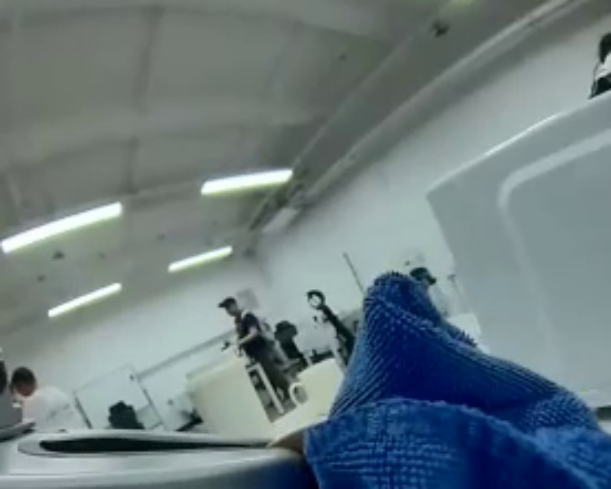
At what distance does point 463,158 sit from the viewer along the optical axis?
3.649 meters

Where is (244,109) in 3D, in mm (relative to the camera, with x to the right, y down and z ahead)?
(-686, -1502, 3889)

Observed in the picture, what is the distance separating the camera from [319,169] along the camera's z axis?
15.848 feet

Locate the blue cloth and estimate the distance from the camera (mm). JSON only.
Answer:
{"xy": [479, 474], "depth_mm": 47}

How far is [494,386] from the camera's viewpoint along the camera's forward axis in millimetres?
72

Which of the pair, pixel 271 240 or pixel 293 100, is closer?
pixel 293 100

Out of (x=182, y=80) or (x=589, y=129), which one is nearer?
(x=589, y=129)

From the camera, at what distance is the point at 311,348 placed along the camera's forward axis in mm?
5095

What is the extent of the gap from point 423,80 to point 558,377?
12.811ft

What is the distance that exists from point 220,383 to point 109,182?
4171 mm

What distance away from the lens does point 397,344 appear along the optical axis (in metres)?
0.077

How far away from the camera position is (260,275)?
222.00 inches

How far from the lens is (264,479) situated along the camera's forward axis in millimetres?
75

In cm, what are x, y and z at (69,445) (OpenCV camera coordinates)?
(-8.5, 6.0, 9.3)

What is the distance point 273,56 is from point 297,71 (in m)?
0.371

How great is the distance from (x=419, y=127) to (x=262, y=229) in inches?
114.24

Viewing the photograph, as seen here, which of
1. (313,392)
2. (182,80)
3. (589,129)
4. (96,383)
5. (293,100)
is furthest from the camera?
(96,383)

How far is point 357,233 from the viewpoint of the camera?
4.976m
